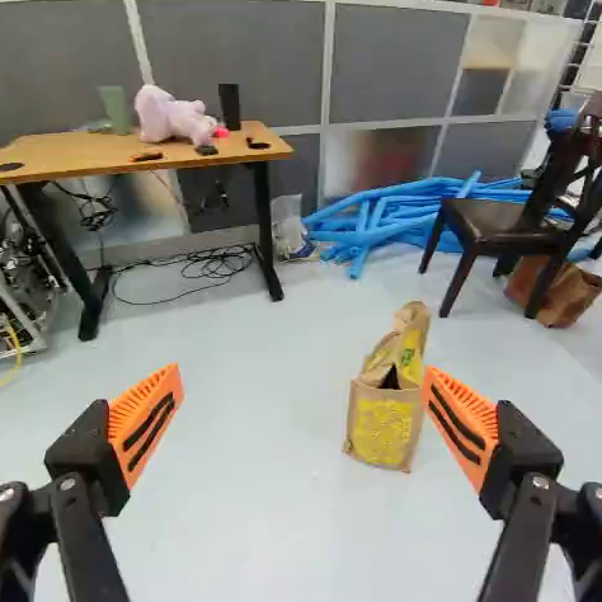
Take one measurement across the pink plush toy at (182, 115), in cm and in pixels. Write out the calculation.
True size ≈ 27.6 cm
Opposite edges: (138, 112), (213, 118)
Size in pixels = √((213 − 138)² + (118 − 112)²) = 75 px
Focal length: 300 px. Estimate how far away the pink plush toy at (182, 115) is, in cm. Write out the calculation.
Distance = focal length × true size ÷ size in pixels = 300 × 27.6 ÷ 75 = 110.4 cm
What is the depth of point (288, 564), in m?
0.772
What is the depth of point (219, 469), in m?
0.949
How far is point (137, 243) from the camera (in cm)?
177.8
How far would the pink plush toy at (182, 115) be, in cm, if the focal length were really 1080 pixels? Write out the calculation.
Distance = focal length × true size ÷ size in pixels = 1080 × 27.6 ÷ 75 = 397.4 cm
